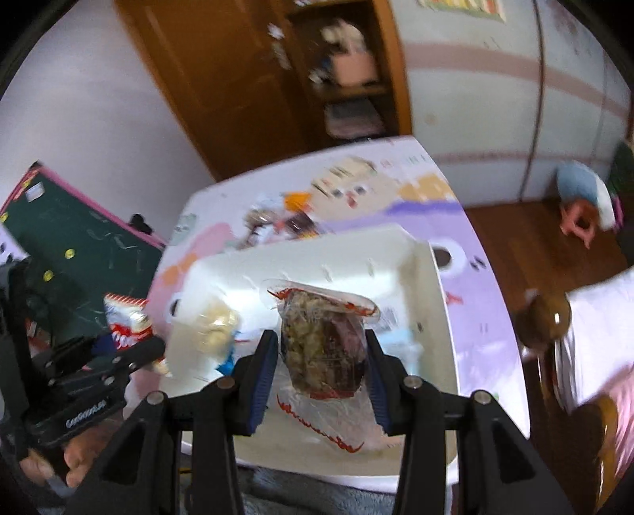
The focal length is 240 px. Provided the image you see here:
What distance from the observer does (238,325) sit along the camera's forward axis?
0.34 m

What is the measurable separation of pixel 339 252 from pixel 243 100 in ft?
4.82

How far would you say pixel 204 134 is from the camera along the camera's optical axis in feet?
4.45

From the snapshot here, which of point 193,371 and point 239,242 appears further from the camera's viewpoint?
point 239,242

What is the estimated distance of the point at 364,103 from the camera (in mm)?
1105

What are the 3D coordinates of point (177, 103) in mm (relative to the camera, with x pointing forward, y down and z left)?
(1114, -1120, 930)

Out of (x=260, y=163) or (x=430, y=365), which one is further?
(x=260, y=163)

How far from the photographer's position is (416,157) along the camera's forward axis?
0.46m

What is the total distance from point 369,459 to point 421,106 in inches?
41.47

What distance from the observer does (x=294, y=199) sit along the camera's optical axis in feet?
1.48

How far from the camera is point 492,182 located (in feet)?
3.23

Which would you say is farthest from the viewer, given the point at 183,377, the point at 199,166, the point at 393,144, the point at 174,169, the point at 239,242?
the point at 199,166

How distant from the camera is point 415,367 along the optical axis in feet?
0.76

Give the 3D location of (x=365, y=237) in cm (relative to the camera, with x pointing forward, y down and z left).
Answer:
(27.5, -4.1, -5.5)

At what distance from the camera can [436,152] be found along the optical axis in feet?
2.93

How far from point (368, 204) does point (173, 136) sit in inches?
58.81

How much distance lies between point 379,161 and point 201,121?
1.44 m
